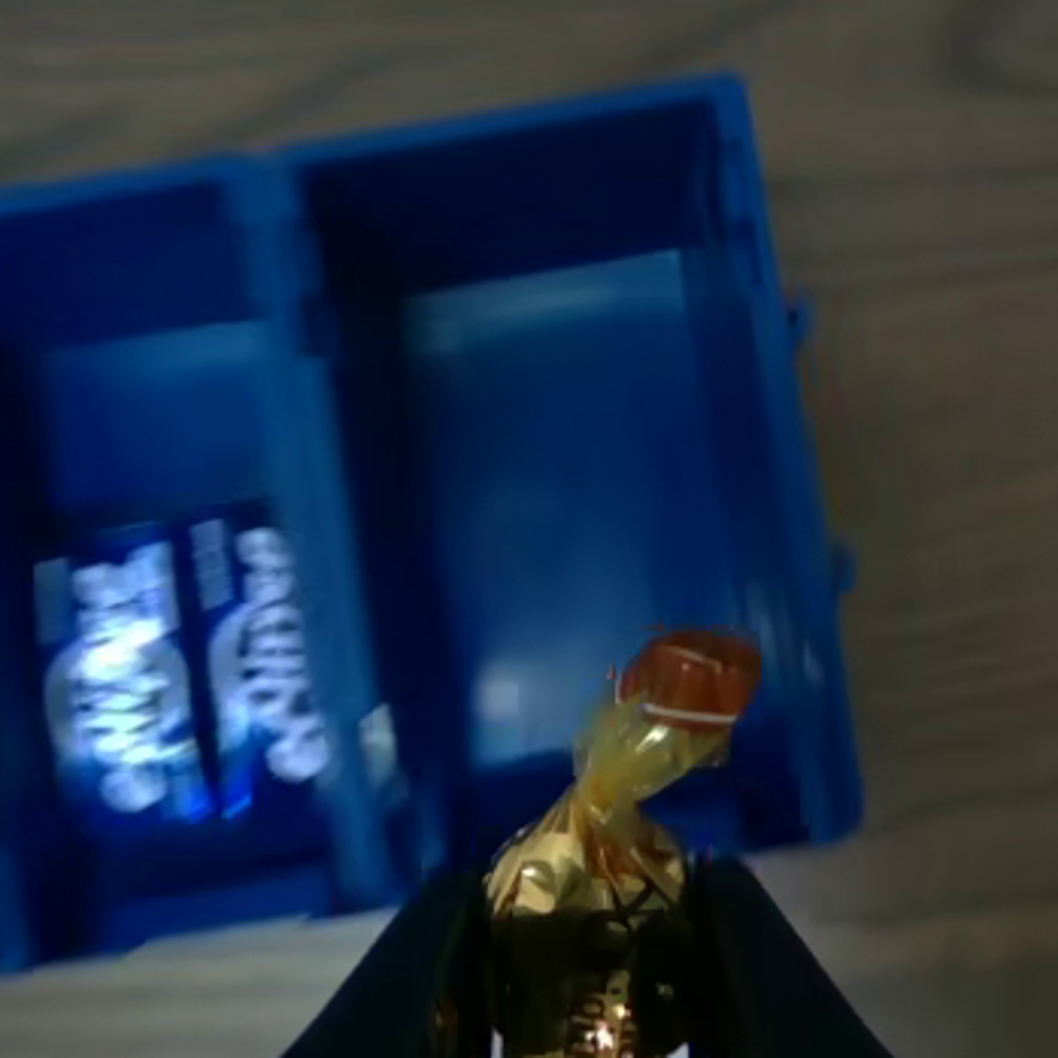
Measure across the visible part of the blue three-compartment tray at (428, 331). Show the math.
Physical size ≈ 16.9 cm
Opposite edges: (142, 174), (263, 916)
Apparent size = sqrt((263 - 142)^2 + (916 - 174)^2) = 752 px
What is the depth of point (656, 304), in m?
0.276
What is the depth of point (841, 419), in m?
0.276
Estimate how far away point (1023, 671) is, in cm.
27.3
